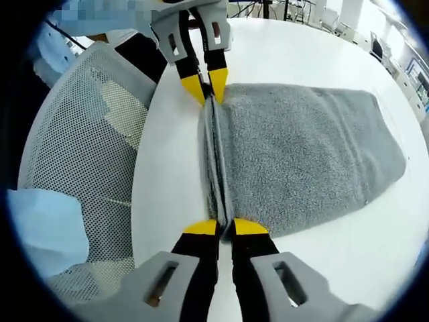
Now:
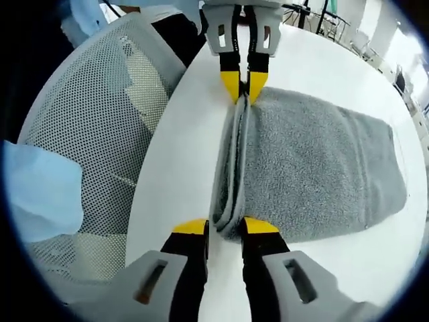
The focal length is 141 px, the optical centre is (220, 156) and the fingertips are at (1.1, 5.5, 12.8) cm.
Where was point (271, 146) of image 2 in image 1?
[246, 144]
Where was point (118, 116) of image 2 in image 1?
[103, 142]
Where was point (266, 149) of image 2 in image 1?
[241, 148]
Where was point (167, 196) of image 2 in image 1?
[161, 209]
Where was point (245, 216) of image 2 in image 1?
[234, 218]
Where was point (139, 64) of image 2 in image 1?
[112, 91]
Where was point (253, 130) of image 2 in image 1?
[226, 131]
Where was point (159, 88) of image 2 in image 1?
[136, 108]
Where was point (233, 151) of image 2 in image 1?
[212, 156]
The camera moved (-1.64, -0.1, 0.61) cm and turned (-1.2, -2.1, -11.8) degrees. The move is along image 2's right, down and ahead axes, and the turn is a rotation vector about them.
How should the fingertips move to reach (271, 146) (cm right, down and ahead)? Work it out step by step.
Match in image 1: (246, 144)
Lens distortion: too large to triangulate
Depth by eye ≈ 13.5 cm
Right of the camera ≈ 5.1 cm
Down from the camera ≈ -1.0 cm
From the fingertips = (right, down, depth) - fingertips = (5.1, -1.0, 13.5) - (1.1, 5.5, 12.8) = (4.0, -6.5, 0.7) cm
Between the fingers? no
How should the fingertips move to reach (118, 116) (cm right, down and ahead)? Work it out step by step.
Match in image 1: (103, 142)
Lens distortion: too large to triangulate
Depth by eye ≈ 14.4 cm
Right of the camera ≈ -13.4 cm
Down from the camera ≈ -5.3 cm
From the fingertips = (right, down, depth) - fingertips = (-13.4, -5.3, 14.4) - (1.1, 5.5, 12.8) = (-14.5, -10.8, 1.6) cm
Between the fingers? no
